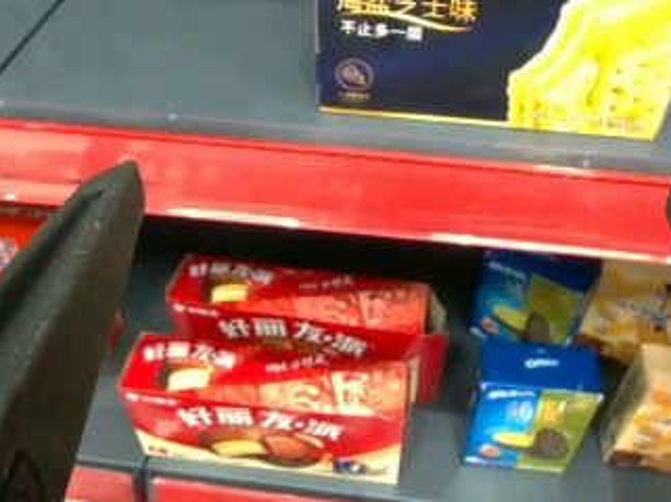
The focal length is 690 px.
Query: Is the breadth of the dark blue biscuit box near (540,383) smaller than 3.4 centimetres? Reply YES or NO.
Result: NO
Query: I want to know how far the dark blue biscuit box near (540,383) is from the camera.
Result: 46.7 centimetres
